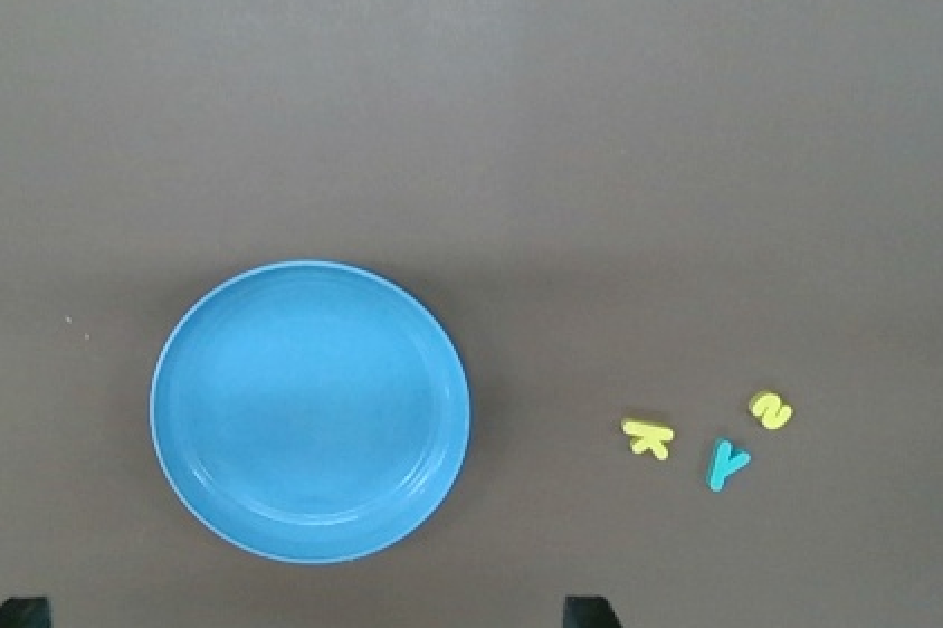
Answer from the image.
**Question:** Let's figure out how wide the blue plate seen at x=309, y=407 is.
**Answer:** It measures about 7.8 in.

